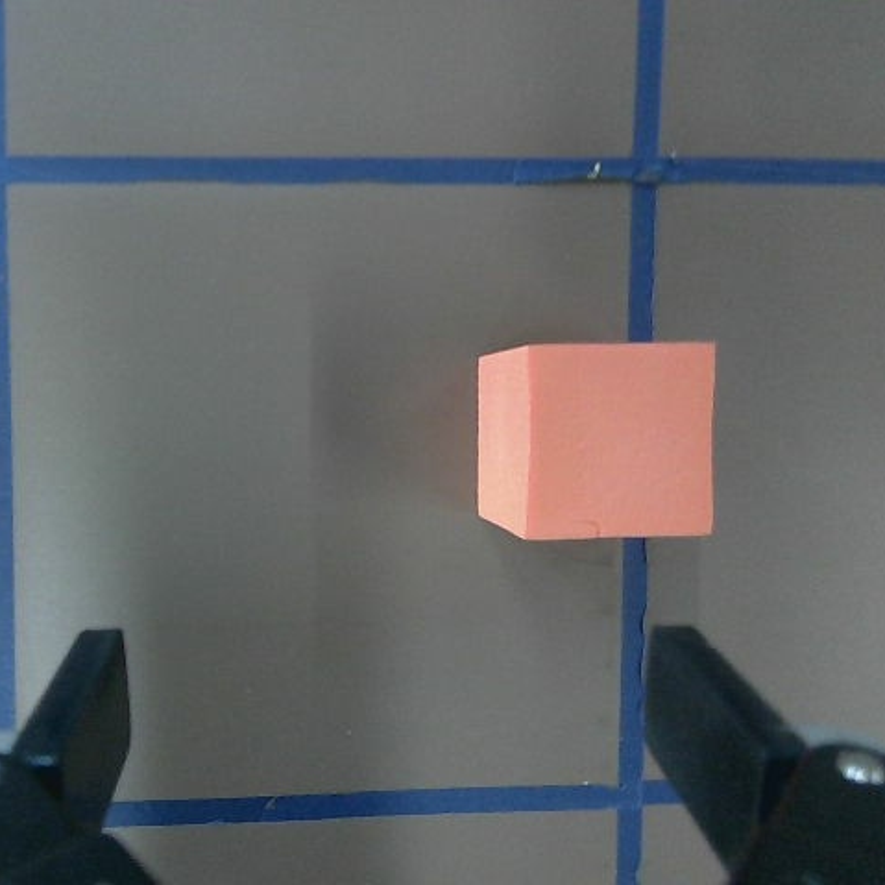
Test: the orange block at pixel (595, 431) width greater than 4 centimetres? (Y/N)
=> Y
